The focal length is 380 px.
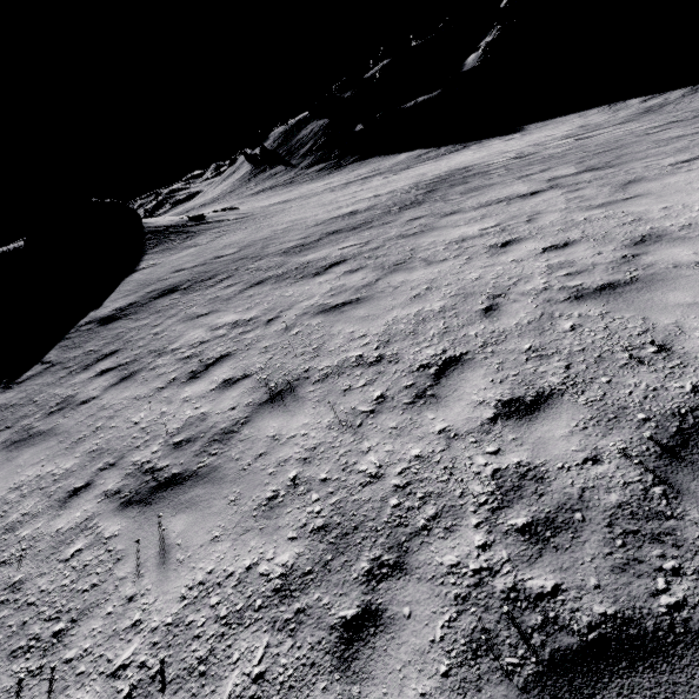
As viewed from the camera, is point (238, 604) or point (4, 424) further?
point (4, 424)

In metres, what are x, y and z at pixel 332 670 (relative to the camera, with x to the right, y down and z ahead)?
(-0.11, 1.93, 2.25)

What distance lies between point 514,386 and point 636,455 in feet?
3.82

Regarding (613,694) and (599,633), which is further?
(599,633)

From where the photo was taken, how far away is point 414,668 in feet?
7.01

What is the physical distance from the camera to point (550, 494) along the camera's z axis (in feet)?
9.07

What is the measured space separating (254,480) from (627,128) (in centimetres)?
2195

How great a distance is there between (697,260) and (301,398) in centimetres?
527

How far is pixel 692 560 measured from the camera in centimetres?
219

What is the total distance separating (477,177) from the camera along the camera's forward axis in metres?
15.4

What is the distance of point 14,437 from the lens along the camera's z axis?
666 centimetres

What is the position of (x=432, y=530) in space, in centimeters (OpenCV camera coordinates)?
(61, 134, 280)

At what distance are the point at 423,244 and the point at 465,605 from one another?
25.3ft

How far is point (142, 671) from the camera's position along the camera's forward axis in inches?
102

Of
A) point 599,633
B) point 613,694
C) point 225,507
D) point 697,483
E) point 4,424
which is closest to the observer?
point 613,694

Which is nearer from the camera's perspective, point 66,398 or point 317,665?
point 317,665

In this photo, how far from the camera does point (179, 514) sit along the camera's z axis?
375 cm

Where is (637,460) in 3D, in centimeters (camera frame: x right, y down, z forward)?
(206, 80, 273)

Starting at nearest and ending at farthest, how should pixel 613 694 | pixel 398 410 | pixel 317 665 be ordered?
pixel 613 694
pixel 317 665
pixel 398 410

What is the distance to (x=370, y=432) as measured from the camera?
153 inches

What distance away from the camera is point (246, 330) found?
742 centimetres

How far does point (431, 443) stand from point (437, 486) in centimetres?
49

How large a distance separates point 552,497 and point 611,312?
8.76 feet
